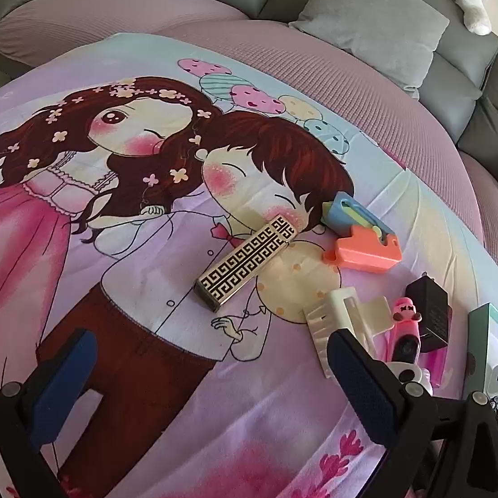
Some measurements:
To bring the gold patterned box seen at (248, 262) to the orange block seen at (365, 251), should the robot move it toward the left or the right side of the image?

right

Is the gold patterned box seen at (248, 262) less than 3 cm wide from edge to edge? Reply YES or NO.

YES

i want the gold patterned box seen at (248, 262) where the cream clip seen at (341, 320) is. how far left/right, up/down and forward/back in camera terms? In cm, please.

right: 5.0 cm, down: 3.2 cm and back: 2.5 cm

